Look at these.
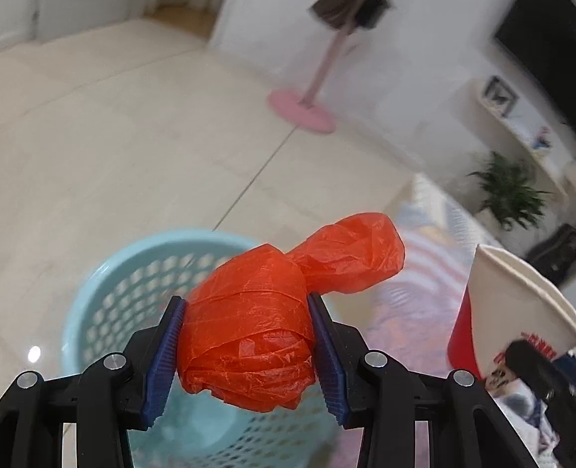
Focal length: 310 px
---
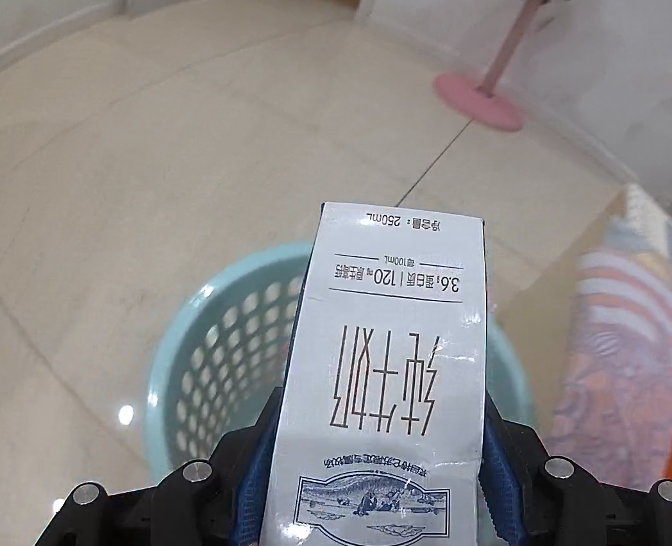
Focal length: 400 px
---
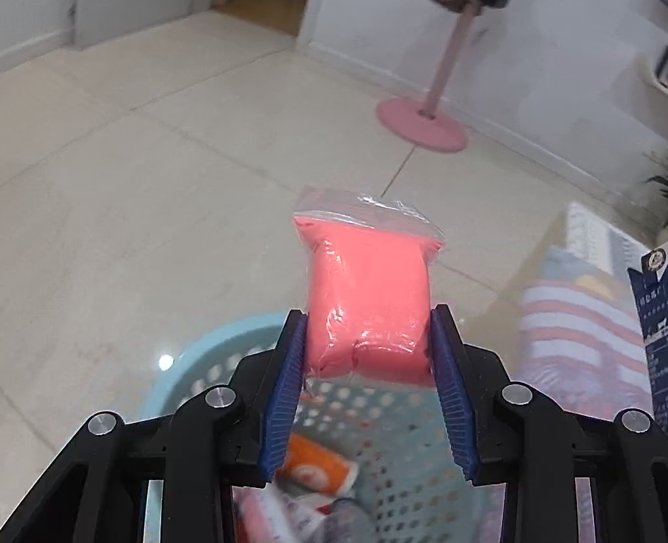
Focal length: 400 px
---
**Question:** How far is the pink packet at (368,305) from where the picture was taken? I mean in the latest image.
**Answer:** Around 11.9 centimetres

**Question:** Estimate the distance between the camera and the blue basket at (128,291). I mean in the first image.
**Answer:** Around 30.8 centimetres

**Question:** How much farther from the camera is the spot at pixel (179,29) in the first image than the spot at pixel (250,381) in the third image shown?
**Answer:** 159.7 centimetres

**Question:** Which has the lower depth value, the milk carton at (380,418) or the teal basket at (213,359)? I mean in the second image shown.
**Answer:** The milk carton

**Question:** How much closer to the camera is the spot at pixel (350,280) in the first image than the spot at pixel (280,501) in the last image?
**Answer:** 22.0 centimetres

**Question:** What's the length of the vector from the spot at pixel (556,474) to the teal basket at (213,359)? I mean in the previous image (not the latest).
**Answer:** Around 28.0 centimetres

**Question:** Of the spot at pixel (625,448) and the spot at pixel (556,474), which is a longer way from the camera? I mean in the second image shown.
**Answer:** The spot at pixel (625,448)

